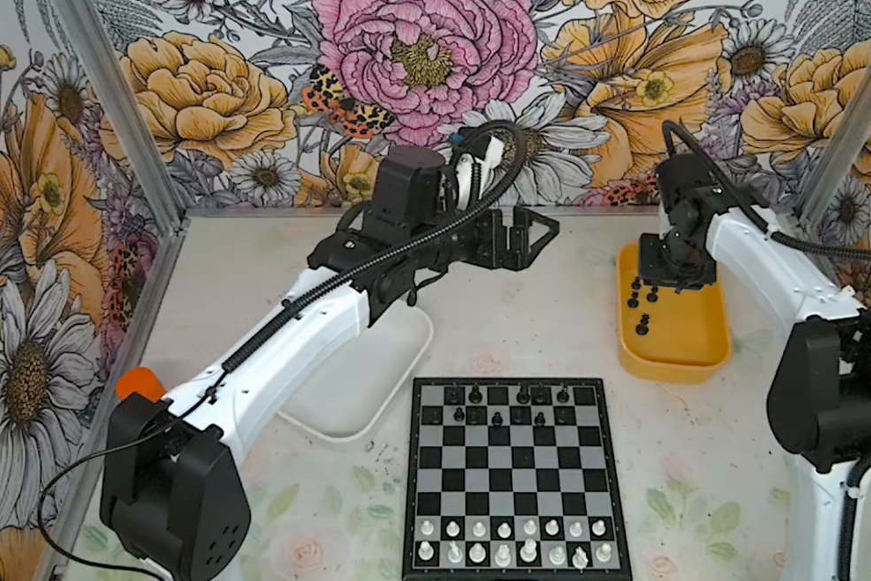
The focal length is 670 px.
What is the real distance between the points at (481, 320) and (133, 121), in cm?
66.3
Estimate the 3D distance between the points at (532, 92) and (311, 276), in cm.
64.6
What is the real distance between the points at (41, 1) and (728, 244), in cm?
94.1
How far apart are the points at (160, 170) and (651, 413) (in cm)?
93.1
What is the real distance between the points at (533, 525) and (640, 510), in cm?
15.2
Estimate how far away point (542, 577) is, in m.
0.824
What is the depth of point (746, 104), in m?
1.120
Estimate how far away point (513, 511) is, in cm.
86.5
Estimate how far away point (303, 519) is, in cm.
87.9
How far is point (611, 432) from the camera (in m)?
0.947
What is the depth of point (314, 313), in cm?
55.1
